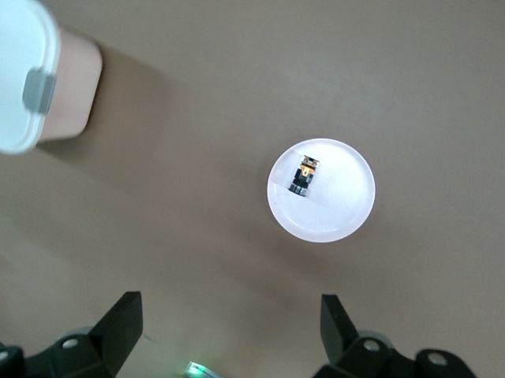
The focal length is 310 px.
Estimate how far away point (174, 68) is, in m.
0.565
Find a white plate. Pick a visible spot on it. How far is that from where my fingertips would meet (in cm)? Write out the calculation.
Where the fingertips would meet: at (234, 301), depth ≈ 16.4 cm
White plate: at (335, 208), depth ≈ 54.7 cm
Ahead = object depth - fingertip depth = 54.7 - 16.4 = 38.3 cm
Right of the fingertips ≈ 15.6 cm
Down from the fingertips ≈ -2.7 cm
Total distance = sqrt(ahead^2 + right^2 + down^2) = sqrt(38.3^2 + 15.6^2 + (-2.7)^2) = 41.4 cm
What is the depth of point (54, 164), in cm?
65.8
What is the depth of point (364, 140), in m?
0.520
